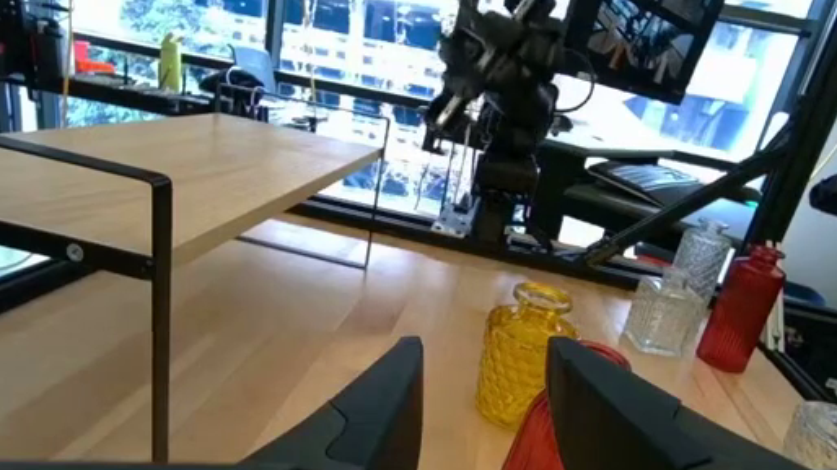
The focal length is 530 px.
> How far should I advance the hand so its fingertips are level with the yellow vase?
About 9.4 inches
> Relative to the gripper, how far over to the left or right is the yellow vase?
Right by 2.1 inches
